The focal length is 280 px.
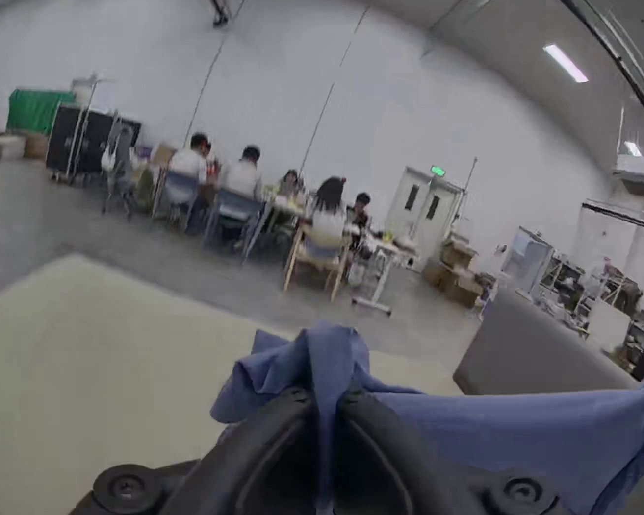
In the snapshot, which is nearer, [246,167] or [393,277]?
[246,167]

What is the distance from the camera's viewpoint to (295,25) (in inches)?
179.40

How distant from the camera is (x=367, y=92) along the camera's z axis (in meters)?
5.112

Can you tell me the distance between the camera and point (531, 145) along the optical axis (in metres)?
5.609

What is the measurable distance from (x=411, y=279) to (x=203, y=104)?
5684 mm

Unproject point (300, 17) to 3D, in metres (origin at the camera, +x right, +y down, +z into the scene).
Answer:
(-0.475, -5.135, 4.505)

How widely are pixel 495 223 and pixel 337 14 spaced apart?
622.1 centimetres

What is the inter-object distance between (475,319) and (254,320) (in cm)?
398.7

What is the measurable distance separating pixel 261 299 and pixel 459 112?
233.89 inches

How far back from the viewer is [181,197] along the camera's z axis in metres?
2.928

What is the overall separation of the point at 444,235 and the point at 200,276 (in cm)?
551.6

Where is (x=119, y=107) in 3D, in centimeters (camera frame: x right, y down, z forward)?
(-463.0, -343.6, 466.0)

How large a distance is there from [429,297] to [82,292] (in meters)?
4.773

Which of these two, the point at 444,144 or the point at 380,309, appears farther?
the point at 444,144

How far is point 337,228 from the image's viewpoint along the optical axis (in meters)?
2.700

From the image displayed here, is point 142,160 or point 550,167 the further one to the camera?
point 550,167

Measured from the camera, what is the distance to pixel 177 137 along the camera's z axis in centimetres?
505.2

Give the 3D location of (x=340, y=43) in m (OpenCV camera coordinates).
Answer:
(0.364, -4.521, 4.756)

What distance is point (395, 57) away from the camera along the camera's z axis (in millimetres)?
4899

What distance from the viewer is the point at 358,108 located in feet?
17.050

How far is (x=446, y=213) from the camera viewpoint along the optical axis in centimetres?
608.3

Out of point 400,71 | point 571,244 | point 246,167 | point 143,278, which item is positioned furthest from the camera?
point 571,244

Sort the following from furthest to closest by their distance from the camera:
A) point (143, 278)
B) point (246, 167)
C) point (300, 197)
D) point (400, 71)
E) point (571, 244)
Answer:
1. point (571, 244)
2. point (400, 71)
3. point (300, 197)
4. point (246, 167)
5. point (143, 278)
